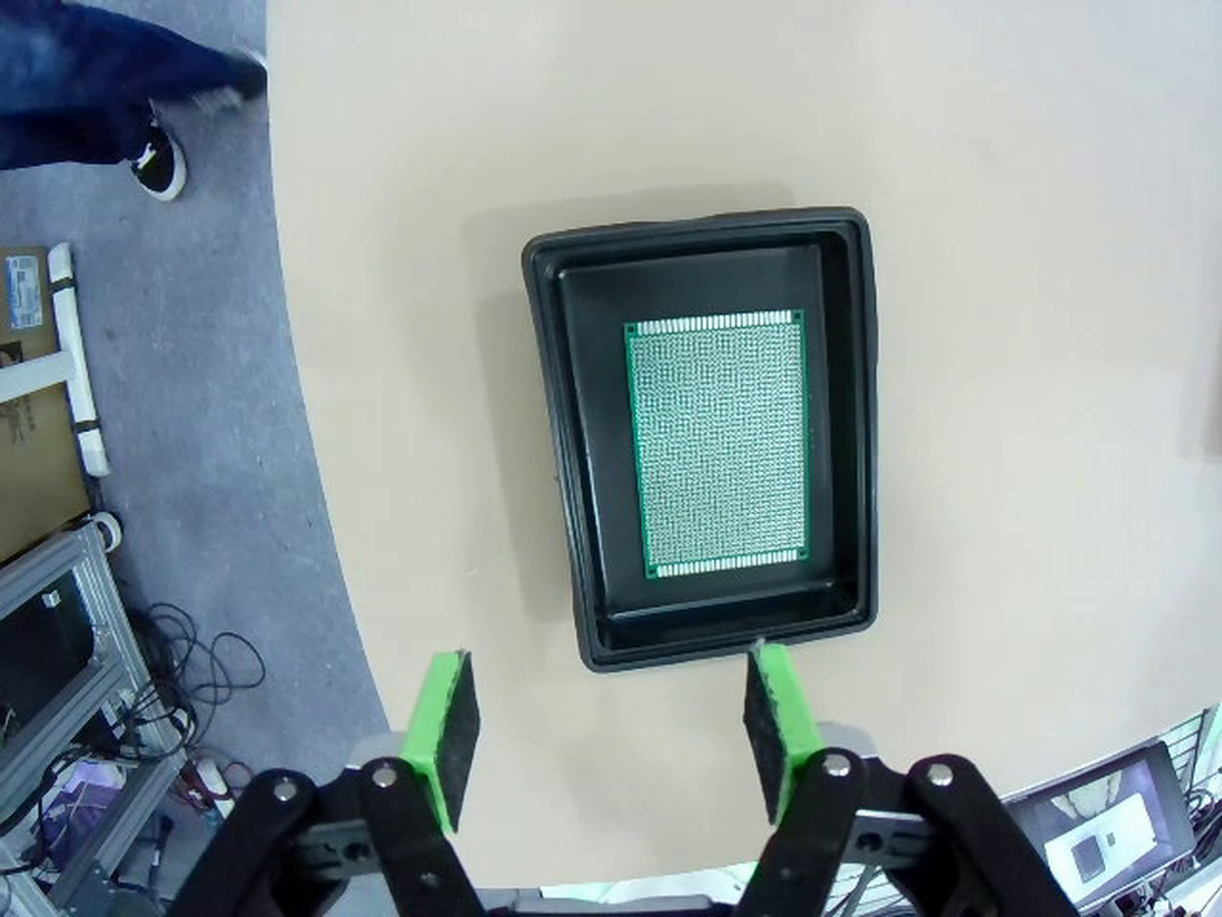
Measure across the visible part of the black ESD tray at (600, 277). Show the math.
Physical size ≈ 13.3 cm
Edges: (556, 455), (873, 410)
Size in the image = sqrt((873 - 556)^2 + (455 - 410)^2) = 320 px
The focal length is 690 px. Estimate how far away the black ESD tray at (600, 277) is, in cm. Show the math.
Depth = focal length * physical size / size in the image = 690 * 13.3 / 320 = 28.7 cm
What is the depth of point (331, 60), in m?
0.247
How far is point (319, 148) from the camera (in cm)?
25.9
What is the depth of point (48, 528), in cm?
100.5
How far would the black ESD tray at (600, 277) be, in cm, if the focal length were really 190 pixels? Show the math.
Depth = focal length * physical size / size in the image = 190 * 13.3 / 320 = 7.9 cm
